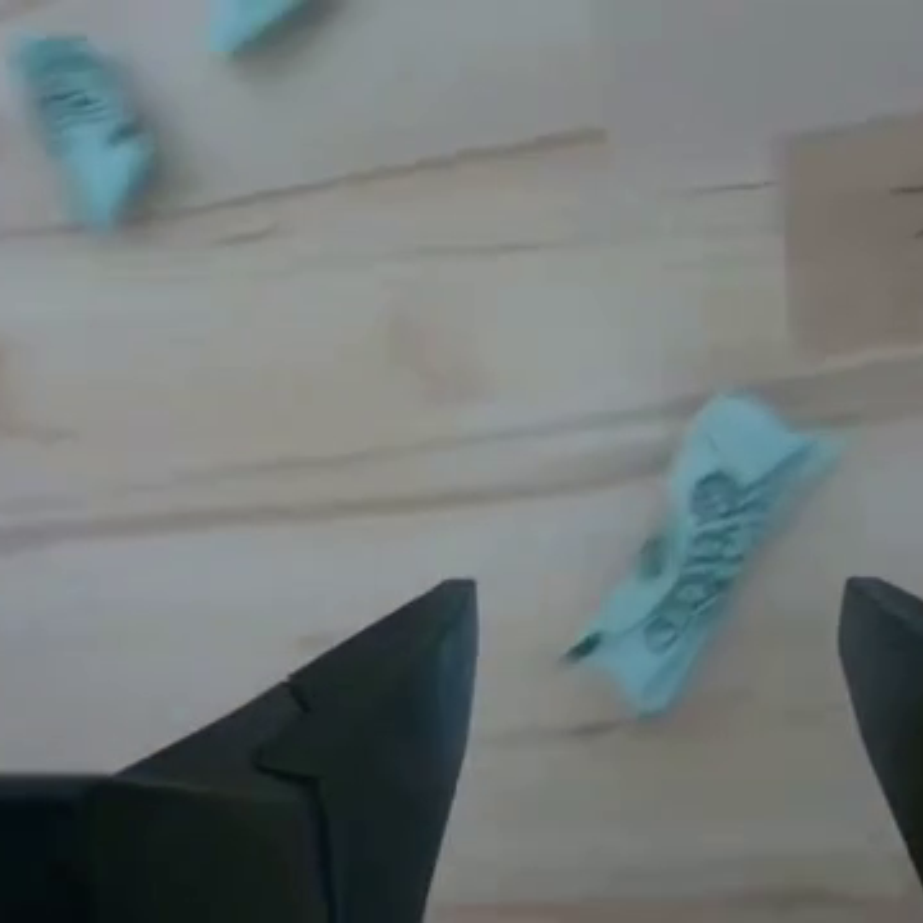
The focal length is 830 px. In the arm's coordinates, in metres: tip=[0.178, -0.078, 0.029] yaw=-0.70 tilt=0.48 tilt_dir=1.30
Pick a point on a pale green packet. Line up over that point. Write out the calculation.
Pale green packet: at (747, 470)
Spot straight below the gripper: (686, 588)
Error right in the picture ≈ 0.010 m
Error up in the picture ≈ 0.020 m
Picture right, in the arm's axes = (cos(yaw), sin(yaw)) = (cos(-0.70), sin(-0.70)) = (0.765, -0.644)
Picture up, in the arm's axes = (-sin(yaw), cos(yaw)) = (0.644, 0.765)
Move = error right * picture right + error up * picture up = 0.010 * (0.765, -0.644) + 0.020 * (0.644, 0.765) = (0.021, 0.009) m
Target = tip + move = (0.178, -0.078) + (0.021, 0.009) = (0.199, -0.069) m
Length of the move = sqrt(0.021^2 + 0.009^2) = 0.023 m
Lined up to begin with (within 0.02 m)? 0.023 >= 0.02, so no
